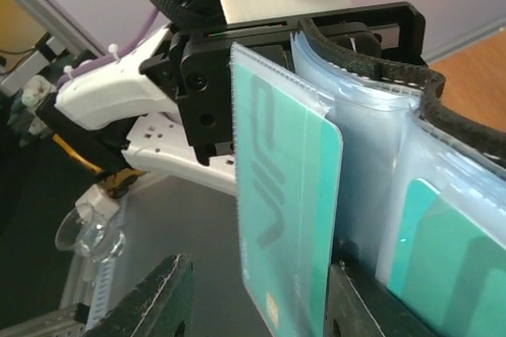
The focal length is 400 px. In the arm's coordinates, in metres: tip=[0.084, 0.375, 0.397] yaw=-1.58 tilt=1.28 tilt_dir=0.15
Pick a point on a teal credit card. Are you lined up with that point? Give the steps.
Teal credit card: pixel (287, 147)
Going straight down, the gripper lands at: (287, 298)
Offset right in the picture ≈ 0.017 m
Offset up in the picture ≈ 0.018 m
Picture right, in the arm's axes = (cos(yaw), sin(yaw)) = (cos(-1.58), sin(-1.58)) = (-0.009, -1.000)
Picture up, in the arm's axes = (-sin(yaw), cos(yaw)) = (1.000, -0.009)
Move = offset right × picture right + offset up × picture up = 0.017 × (-0.009, -1.000) + 0.018 × (1.000, -0.009) = (0.018, -0.017) m
New position = tip + move = (0.084, 0.375) + (0.018, -0.017) = (0.102, 0.358) m
Length of the move = √(0.018² + (-0.017)²) = 0.025 m
Lined up (within 0.02 m)? 0.025 ≥ 0.02, so no
